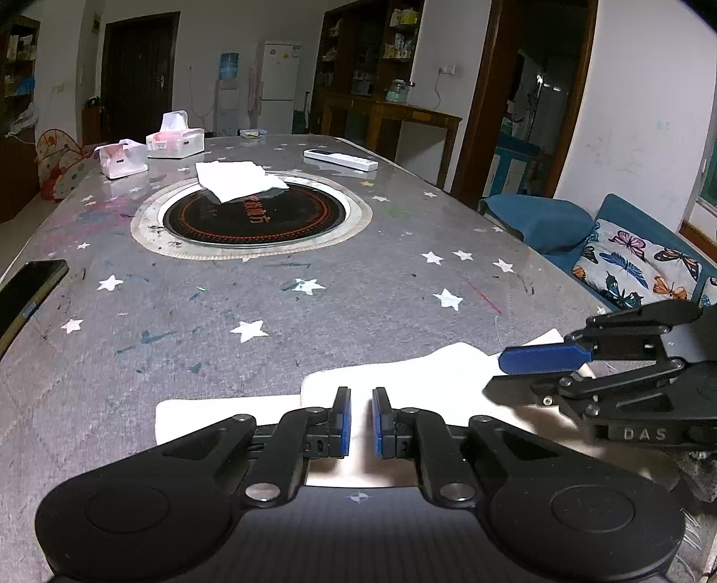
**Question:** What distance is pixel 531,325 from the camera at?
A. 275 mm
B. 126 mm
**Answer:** A

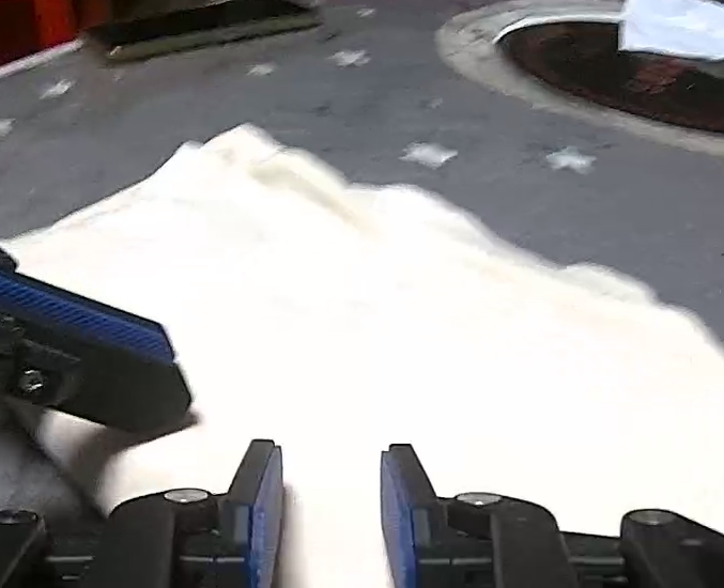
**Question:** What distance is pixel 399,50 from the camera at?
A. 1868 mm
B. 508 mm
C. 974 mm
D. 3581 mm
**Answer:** B

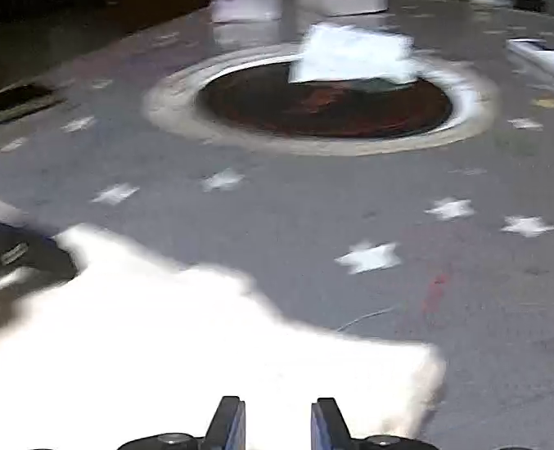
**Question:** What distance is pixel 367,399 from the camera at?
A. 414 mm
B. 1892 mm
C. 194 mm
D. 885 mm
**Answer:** C

